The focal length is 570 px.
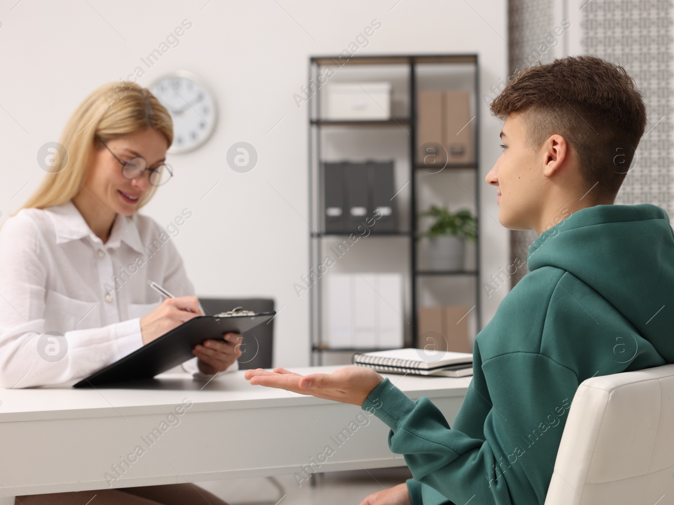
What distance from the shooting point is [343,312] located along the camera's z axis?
9.54ft

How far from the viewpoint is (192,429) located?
0.92 m

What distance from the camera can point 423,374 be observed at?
116 cm

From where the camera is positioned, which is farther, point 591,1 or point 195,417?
point 591,1

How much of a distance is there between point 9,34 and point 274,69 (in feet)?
5.04

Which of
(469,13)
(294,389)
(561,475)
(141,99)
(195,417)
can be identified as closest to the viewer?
(561,475)

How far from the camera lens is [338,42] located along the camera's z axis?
3209mm

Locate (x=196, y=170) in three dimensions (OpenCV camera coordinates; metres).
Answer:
(-0.81, -0.48, 3.28)

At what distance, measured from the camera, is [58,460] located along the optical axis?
0.88 metres

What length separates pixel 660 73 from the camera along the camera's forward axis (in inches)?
124

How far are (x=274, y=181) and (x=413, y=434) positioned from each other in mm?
2637

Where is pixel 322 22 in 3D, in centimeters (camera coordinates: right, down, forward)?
(-8, -130, 321)

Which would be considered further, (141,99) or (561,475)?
(141,99)

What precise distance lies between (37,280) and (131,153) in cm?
42

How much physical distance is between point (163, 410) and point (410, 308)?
7.90ft

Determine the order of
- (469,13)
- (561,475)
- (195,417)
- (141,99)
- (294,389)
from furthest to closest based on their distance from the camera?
1. (469,13)
2. (141,99)
3. (195,417)
4. (294,389)
5. (561,475)

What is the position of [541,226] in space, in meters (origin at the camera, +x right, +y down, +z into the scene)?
(0.31, -0.04, 0.85)

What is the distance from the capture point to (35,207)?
147 cm

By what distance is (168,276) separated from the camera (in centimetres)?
172

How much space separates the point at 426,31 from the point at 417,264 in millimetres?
1314

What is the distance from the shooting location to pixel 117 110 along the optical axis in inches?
59.2

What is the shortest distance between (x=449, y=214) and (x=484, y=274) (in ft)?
1.33

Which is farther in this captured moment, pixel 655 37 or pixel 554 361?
pixel 655 37
